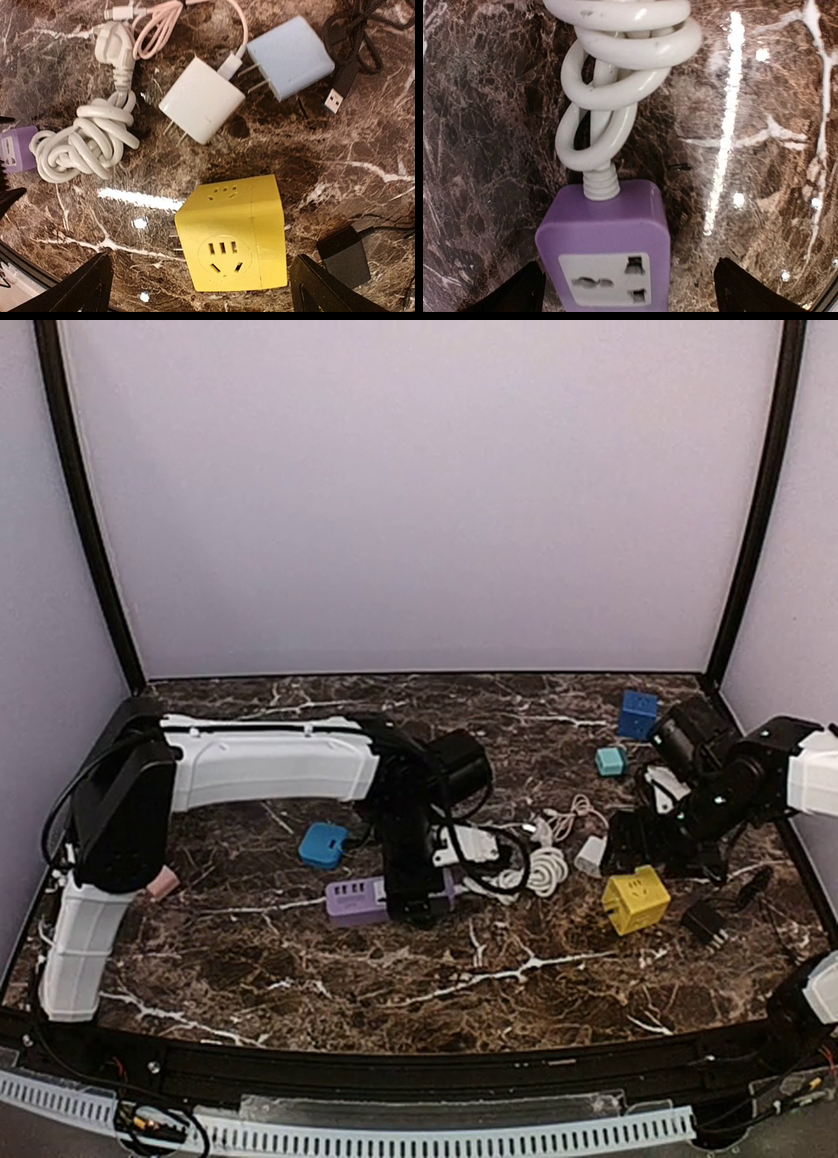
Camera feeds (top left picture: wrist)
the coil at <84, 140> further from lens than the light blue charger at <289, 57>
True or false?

True

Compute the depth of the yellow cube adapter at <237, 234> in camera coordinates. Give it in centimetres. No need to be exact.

11

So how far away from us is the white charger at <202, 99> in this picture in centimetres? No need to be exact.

14

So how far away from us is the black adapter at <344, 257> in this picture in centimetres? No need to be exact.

13

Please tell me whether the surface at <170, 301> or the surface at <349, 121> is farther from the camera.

surface at <170, 301>

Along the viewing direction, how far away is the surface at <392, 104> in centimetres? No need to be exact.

13

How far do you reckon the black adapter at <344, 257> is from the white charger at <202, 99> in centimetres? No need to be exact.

15

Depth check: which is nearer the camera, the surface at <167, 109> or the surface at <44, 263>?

surface at <167, 109>

